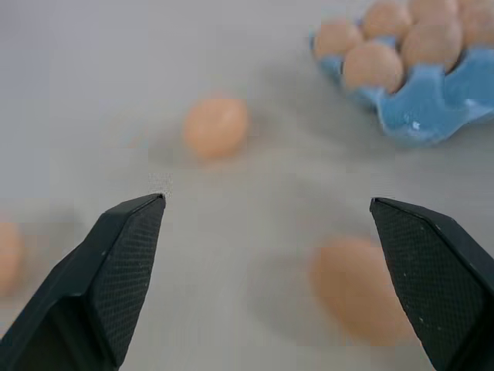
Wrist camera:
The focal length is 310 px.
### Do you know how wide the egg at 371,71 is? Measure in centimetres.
4.2

